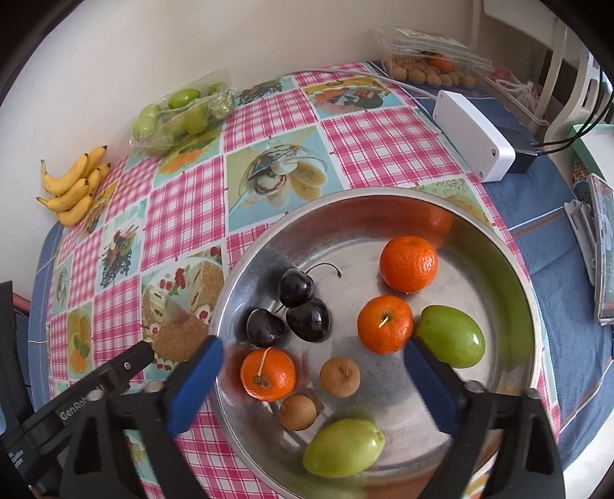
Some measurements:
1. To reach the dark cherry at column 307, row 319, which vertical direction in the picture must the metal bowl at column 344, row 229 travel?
down
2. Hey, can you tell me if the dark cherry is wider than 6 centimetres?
No
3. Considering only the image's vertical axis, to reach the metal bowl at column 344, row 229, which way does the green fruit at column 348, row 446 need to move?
up
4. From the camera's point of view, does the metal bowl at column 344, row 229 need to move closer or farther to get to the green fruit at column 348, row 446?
closer
